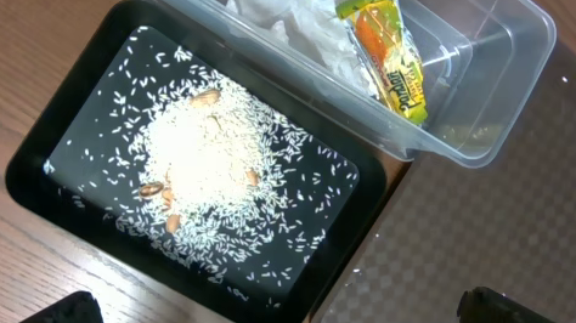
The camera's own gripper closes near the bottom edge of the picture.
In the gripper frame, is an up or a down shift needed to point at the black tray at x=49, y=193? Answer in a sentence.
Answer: To aim directly at the black tray at x=49, y=193, the end effector must shift, in its own frame, down.
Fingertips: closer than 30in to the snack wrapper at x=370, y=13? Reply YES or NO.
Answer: YES
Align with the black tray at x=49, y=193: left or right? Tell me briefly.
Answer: Left, as far as I can tell.
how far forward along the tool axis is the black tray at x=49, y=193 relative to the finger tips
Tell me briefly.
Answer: Looks like 8.7in.
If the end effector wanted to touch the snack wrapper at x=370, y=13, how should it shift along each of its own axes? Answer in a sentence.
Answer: Shift 3.1in to the right, 1.8in up and 11.2in forward.
